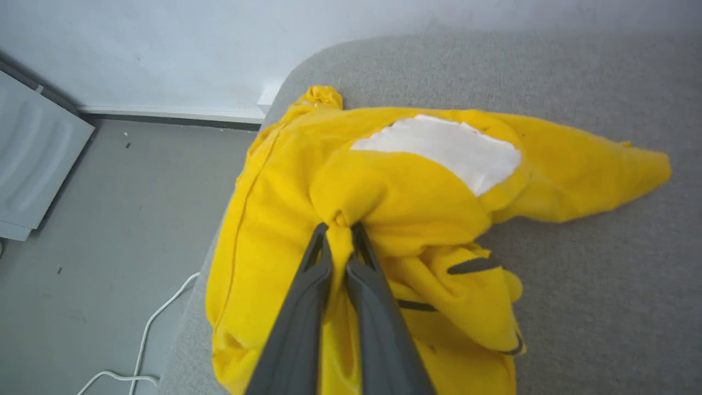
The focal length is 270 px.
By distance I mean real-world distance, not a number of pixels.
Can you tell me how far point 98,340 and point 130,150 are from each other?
0.69 metres

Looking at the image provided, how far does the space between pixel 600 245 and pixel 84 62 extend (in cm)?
126.6

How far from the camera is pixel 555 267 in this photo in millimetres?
160

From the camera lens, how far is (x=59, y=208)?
103.9 cm

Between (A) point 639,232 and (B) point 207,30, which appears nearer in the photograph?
(A) point 639,232

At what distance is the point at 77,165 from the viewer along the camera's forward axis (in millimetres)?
1118

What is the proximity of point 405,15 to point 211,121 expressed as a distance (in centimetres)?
77.7

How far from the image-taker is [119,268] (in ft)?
2.67

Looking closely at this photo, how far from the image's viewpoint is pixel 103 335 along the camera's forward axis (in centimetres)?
72.8

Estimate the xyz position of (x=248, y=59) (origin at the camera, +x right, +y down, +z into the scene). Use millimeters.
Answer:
(-205, -269, 553)

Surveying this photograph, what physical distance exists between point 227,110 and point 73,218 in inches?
30.85

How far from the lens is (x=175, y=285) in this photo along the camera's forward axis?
0.73 m

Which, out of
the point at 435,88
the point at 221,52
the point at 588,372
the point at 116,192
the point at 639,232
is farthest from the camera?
the point at 116,192

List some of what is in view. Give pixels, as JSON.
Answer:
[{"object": "garment", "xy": [417, 192]}]

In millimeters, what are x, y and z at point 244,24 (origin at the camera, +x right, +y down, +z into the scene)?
(-182, -291, 470)

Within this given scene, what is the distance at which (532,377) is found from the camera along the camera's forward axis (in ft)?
0.46

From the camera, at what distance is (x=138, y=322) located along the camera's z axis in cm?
71.0
